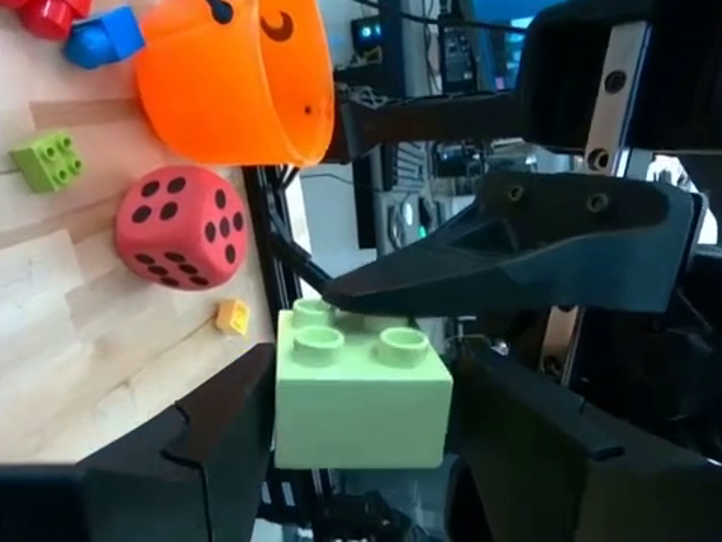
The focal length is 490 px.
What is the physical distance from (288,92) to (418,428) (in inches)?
18.79

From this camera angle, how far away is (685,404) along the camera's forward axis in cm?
13.4

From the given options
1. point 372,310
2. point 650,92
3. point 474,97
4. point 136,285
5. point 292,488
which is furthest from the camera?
point 292,488

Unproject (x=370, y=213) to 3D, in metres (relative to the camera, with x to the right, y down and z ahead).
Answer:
(0.018, -0.124, 1.051)

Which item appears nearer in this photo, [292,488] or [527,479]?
[527,479]

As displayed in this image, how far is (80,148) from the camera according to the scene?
1.146 feet

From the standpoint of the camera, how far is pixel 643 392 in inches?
5.57

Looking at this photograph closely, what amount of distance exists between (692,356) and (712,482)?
100mm

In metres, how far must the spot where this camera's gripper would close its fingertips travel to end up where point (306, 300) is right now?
0.02

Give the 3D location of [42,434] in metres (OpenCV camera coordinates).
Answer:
(-0.214, 0.110, 0.308)

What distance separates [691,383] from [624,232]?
1.96 inches

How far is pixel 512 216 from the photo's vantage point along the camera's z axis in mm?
142

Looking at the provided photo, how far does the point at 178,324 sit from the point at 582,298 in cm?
41.0

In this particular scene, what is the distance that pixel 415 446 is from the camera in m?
0.09

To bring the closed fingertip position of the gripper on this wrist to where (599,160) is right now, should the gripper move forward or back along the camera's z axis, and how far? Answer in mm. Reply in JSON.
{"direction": "forward", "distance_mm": 28}

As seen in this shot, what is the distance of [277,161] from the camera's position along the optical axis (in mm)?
427

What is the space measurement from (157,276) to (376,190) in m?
0.69

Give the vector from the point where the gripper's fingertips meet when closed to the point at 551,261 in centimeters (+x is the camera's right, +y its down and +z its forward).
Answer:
(4.1, -2.2, 0.3)

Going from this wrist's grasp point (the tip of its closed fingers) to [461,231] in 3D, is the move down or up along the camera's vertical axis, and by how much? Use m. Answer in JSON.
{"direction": "up", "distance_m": 0.031}

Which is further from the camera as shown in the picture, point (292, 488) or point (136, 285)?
point (292, 488)

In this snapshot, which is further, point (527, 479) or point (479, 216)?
point (479, 216)

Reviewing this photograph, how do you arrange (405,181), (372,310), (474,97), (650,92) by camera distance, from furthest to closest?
(405,181), (474,97), (650,92), (372,310)

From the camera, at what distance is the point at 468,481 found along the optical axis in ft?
0.59

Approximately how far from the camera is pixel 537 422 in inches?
2.85

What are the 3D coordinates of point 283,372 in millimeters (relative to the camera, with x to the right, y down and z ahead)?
(-14, 18, 85)

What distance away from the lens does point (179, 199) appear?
369mm

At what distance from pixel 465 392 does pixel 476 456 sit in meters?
0.01
